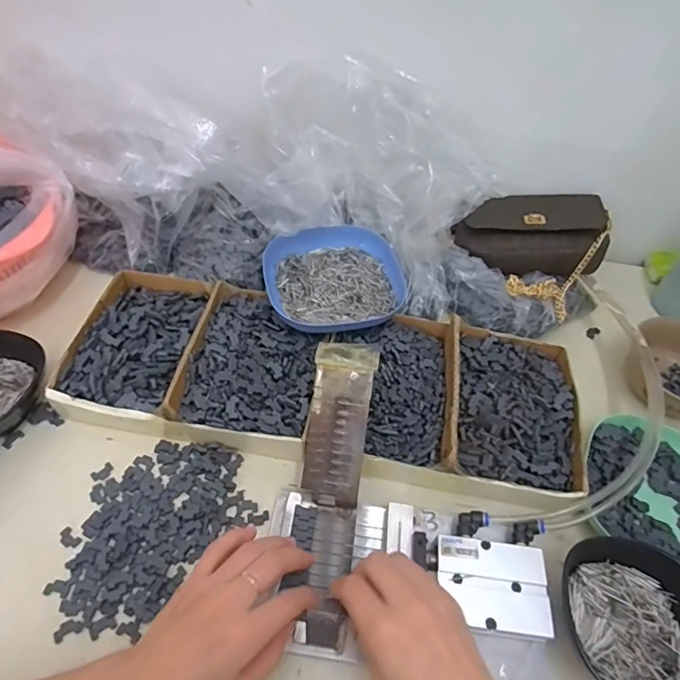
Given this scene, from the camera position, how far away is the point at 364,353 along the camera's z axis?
0.422 m

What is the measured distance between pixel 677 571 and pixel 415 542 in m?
0.201

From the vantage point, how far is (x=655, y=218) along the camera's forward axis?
59.4cm

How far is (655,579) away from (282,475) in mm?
315

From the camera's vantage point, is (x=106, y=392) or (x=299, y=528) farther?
(x=106, y=392)

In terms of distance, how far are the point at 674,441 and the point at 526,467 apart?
0.555 ft

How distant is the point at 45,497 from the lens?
0.409 metres

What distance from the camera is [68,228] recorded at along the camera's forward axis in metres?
0.502

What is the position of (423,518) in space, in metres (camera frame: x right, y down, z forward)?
(0.072, 0.153, 0.412)

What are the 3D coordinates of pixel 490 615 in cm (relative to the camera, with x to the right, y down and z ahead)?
(11.0, 20.1, 35.0)

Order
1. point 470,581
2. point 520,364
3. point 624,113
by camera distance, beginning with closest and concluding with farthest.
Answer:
1. point 470,581
2. point 520,364
3. point 624,113

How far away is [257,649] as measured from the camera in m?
0.296

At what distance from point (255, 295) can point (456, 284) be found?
236 mm

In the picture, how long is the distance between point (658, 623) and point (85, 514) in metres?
0.460

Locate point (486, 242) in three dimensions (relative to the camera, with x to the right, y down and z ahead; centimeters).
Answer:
(17.1, -11.4, 55.9)

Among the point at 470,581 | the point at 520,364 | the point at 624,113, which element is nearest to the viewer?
the point at 470,581

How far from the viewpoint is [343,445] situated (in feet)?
1.335

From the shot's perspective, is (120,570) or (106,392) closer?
(120,570)

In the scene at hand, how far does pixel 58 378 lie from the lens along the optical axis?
0.434m

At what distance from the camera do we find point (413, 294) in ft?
1.691

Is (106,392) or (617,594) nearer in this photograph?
(617,594)

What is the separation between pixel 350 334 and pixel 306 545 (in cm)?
20.4

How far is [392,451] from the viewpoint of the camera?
43.0 centimetres
